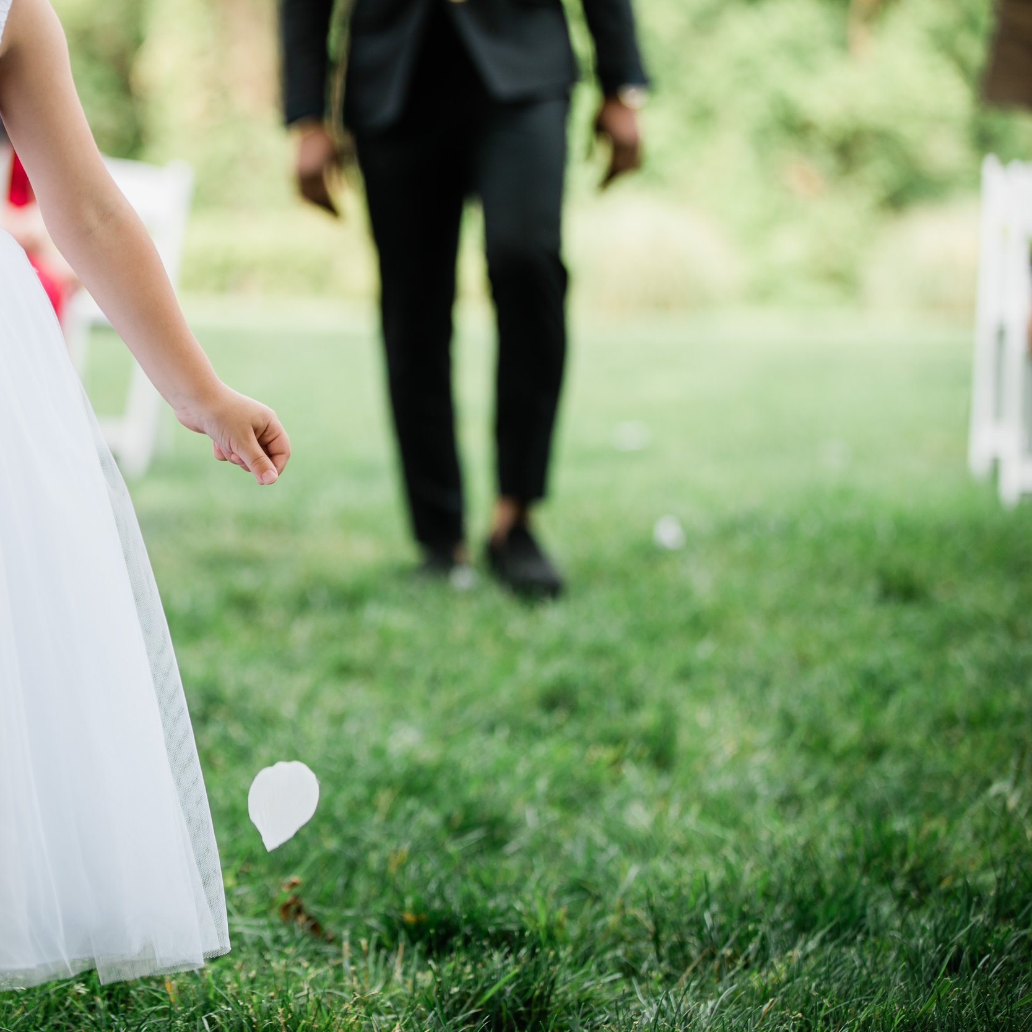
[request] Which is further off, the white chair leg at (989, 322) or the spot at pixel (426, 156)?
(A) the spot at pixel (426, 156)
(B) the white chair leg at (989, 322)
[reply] B
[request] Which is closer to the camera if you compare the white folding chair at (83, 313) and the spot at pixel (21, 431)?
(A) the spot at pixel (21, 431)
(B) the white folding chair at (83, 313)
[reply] A
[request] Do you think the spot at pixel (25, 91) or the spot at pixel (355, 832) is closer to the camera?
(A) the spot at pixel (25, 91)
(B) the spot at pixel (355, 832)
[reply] A
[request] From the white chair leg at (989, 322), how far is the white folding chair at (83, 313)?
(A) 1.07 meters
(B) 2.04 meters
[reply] B
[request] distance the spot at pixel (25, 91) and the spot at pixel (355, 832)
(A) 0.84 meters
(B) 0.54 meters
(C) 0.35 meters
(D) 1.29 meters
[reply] A
